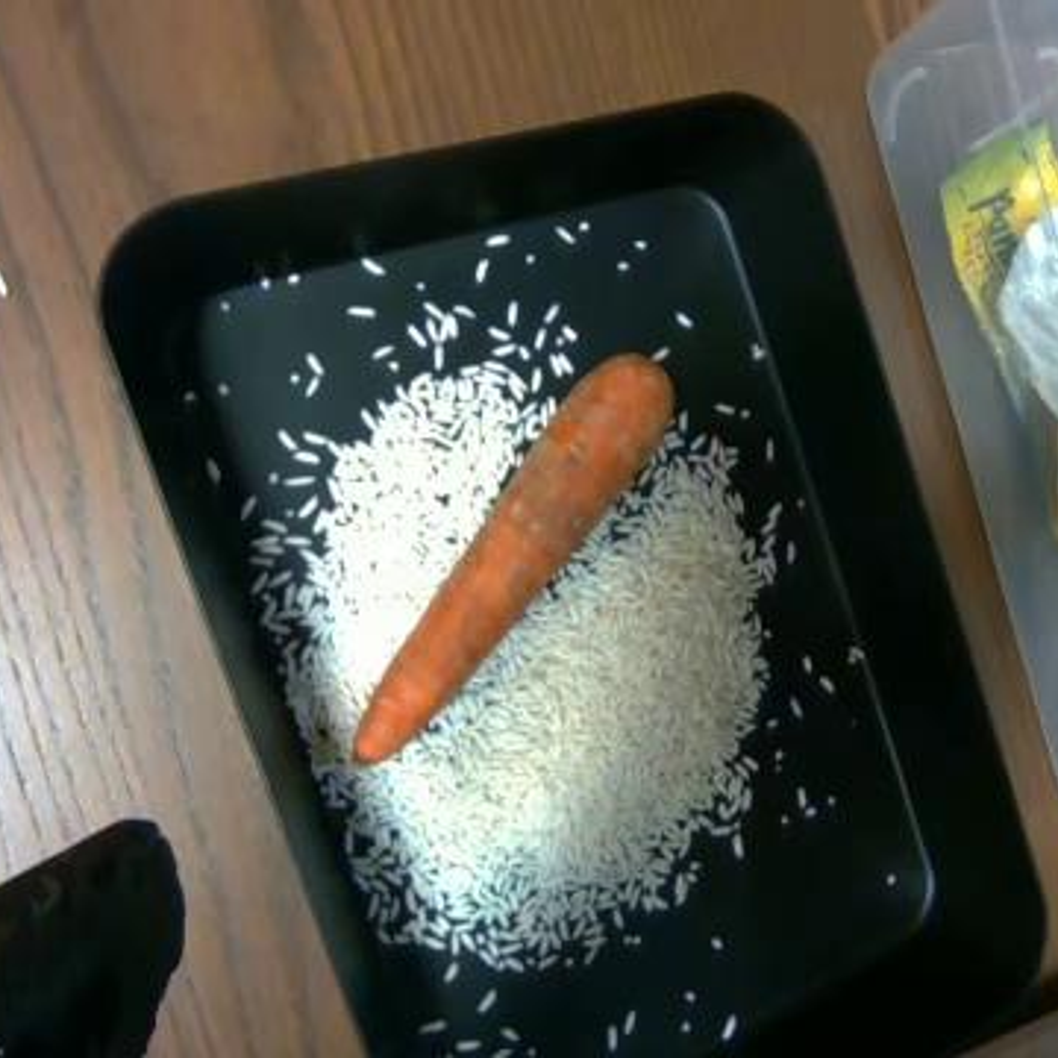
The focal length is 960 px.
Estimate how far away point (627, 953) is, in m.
0.275
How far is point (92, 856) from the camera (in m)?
0.082
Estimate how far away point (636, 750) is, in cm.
27.8
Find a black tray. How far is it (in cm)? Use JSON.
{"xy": [874, 909], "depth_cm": 30.4}
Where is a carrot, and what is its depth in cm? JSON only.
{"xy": [589, 456], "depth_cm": 25.0}
